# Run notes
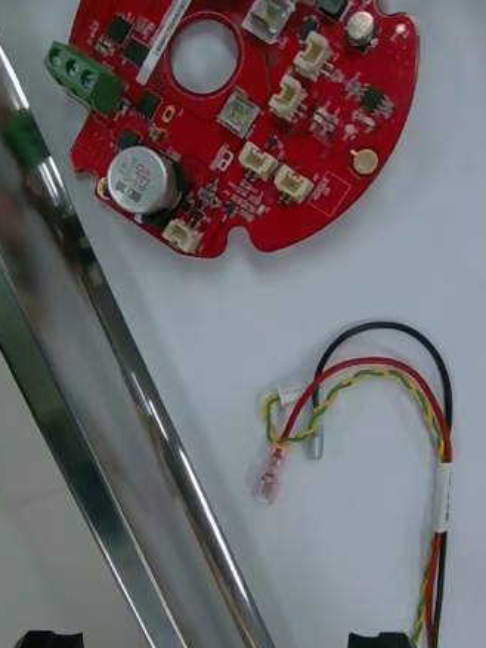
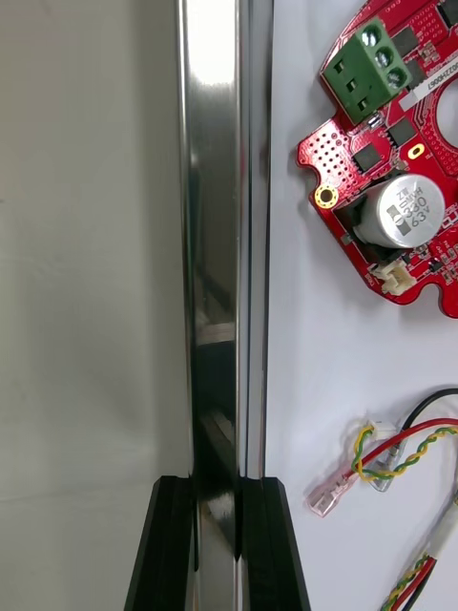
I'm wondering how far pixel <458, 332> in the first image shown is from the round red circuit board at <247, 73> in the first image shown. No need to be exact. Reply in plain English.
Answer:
About 0.09 metres.
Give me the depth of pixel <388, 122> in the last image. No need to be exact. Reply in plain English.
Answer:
Roughly 0.09 metres.
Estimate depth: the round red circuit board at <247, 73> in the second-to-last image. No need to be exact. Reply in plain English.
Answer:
Maybe 0.15 metres.
